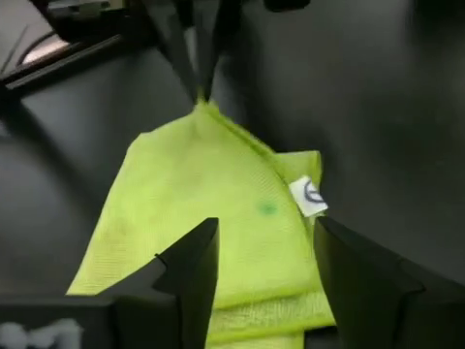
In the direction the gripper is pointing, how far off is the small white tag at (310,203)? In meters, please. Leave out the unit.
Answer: 0.073
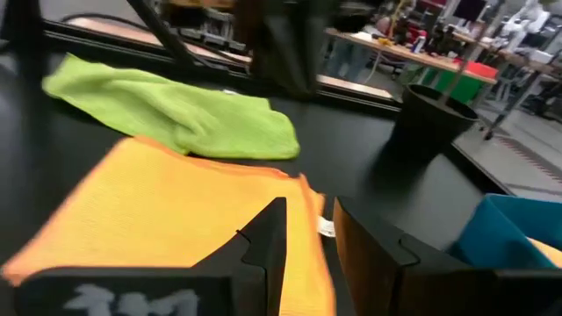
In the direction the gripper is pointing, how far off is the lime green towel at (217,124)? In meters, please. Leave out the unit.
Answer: 0.248
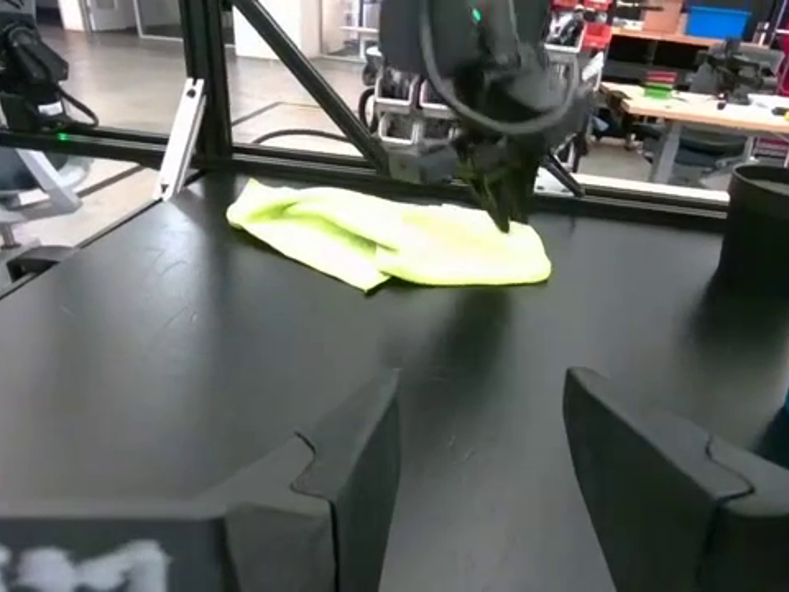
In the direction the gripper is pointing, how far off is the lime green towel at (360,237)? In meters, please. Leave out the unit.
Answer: 0.384
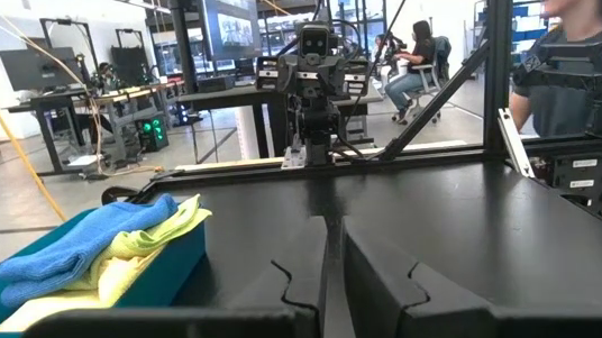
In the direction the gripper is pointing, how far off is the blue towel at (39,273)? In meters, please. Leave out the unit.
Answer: 0.186
